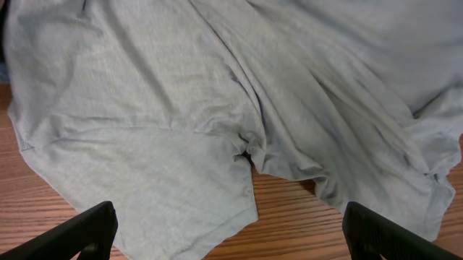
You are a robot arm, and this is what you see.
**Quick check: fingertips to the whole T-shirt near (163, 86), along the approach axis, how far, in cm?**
~16.6 cm.

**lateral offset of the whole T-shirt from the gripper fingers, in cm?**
Left: 7.0 cm.

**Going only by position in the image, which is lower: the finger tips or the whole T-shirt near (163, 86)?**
The finger tips.

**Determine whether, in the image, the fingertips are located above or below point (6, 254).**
Above.

